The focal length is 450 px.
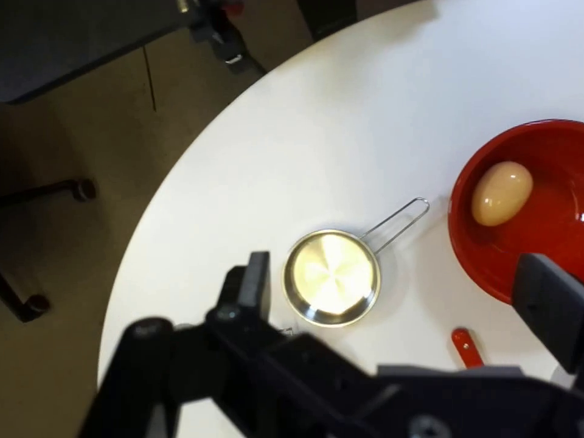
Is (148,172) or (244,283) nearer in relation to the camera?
(244,283)

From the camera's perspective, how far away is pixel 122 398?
8.7cm

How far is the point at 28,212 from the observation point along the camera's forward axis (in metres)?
1.480

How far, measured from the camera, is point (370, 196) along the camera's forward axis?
18.25 inches

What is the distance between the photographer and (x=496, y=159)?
0.409 m

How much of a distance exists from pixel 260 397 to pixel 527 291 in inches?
4.05

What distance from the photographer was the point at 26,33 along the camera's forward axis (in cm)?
40.4

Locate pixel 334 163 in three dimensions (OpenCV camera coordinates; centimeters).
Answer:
(4.5, -5.8, 46.8)

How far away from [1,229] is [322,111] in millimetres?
1443

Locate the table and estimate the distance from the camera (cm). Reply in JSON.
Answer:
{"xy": [281, 165], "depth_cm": 48.0}

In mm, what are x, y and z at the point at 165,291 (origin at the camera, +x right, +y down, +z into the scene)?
(-146, 84, 523)

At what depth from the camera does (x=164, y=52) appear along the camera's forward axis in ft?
4.409

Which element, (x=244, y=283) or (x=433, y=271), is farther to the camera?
(x=433, y=271)

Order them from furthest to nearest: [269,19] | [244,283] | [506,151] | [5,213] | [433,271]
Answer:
[5,213] → [269,19] → [433,271] → [506,151] → [244,283]

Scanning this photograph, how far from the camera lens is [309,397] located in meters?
0.083

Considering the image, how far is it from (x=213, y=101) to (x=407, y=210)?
98.7 cm

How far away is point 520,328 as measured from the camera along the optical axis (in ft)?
1.458

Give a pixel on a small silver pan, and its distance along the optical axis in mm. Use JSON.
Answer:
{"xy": [333, 277], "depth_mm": 474}

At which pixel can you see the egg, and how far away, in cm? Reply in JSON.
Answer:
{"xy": [502, 193], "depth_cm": 40.9}

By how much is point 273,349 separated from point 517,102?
1.385 ft
